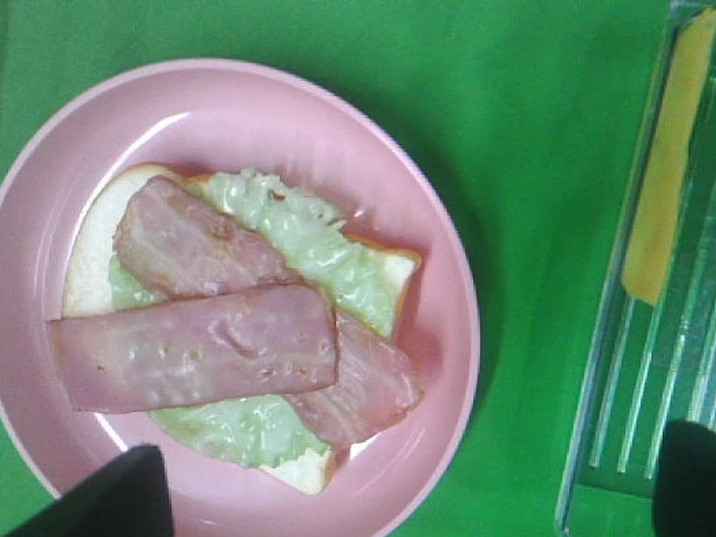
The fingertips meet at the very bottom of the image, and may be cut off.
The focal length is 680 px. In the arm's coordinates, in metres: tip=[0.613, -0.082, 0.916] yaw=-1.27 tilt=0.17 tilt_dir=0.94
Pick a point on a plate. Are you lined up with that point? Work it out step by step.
Plate: at (196, 116)
Going straight down, the gripper lands at: (442, 308)
Offset right in the image ≈ -0.102 m
Offset up in the image ≈ 0.075 m
Image right, in the arm's axes = (cos(yaw), sin(yaw)) = (cos(-1.27), sin(-1.27)) = (0.296, -0.955)
Image up, in the arm's axes = (-sin(yaw), cos(yaw)) = (0.955, 0.296)
Move = offset right × image right + offset up × image up = -0.102 × (0.296, -0.955) + 0.075 × (0.955, 0.296) = (0.041, 0.120) m
Target = tip + move = (0.613, -0.082) + (0.041, 0.120) = (0.654, 0.038) m
Length of the move = √(0.041² + 0.120²) = 0.127 m
Lined up (within 0.02 m)? 0.127 ≥ 0.02, so no
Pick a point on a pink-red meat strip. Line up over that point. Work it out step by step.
Pink-red meat strip: at (264, 339)
Going straight down, the gripper lands at: (442, 308)
Offset right in the image ≈ -0.069 m
Offset up in the image ≈ -0.010 m
Image right, in the arm's axes = (cos(yaw), sin(yaw)) = (cos(-1.27), sin(-1.27)) = (0.296, -0.955)
Image up, in the arm's axes = (-sin(yaw), cos(yaw)) = (0.955, 0.296)
Move = offset right × image right + offset up × image up = -0.069 × (0.296, -0.955) + (-0.010) × (0.955, 0.296) = (-0.030, 0.063) m
Target = tip + move = (0.613, -0.082) + (-0.030, 0.063) = (0.583, -0.019) m
Length of the move = √((-0.030)² + 0.063²) = 0.070 m
Lined up before moving (within 0.02 m)? 0.070 ≥ 0.02, so no
